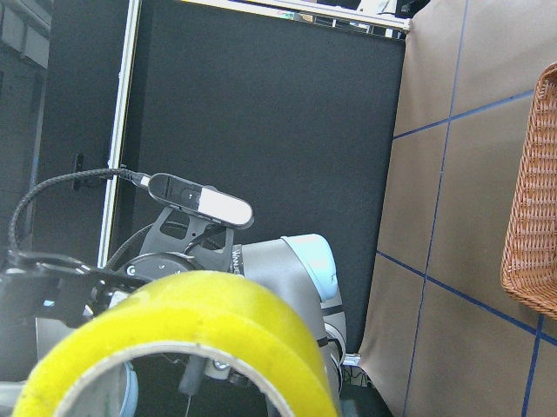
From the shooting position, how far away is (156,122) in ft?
4.52

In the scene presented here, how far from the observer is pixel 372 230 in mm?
1443

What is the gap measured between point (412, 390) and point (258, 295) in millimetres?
1034

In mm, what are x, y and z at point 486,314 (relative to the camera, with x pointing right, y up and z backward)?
(390, -202, -759)

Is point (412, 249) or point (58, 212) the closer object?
point (412, 249)

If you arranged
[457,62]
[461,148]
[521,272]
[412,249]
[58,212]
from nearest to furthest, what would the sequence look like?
[521,272] → [461,148] → [457,62] → [412,249] → [58,212]

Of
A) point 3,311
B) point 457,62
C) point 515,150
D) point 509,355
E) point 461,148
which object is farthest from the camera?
point 457,62

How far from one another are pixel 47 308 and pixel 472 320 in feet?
2.54

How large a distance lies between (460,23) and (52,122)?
1263 millimetres

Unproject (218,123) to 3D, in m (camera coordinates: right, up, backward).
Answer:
(-0.210, 0.290, -1.394)

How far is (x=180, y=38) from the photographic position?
1.37 meters

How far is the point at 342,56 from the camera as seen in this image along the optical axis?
1403 mm

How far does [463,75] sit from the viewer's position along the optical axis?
3.173 ft

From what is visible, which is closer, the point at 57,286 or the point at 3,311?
the point at 3,311

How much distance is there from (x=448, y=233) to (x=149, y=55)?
1.10 meters

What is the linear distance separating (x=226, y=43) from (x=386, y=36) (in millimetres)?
559

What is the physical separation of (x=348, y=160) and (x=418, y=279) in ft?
1.72

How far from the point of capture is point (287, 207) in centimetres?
142.6

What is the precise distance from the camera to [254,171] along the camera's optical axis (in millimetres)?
1412

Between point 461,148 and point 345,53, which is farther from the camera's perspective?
point 345,53

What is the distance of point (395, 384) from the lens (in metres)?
1.12

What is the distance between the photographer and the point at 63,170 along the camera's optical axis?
134.0 cm

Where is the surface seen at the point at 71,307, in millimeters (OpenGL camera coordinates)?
(-142, -69, -275)
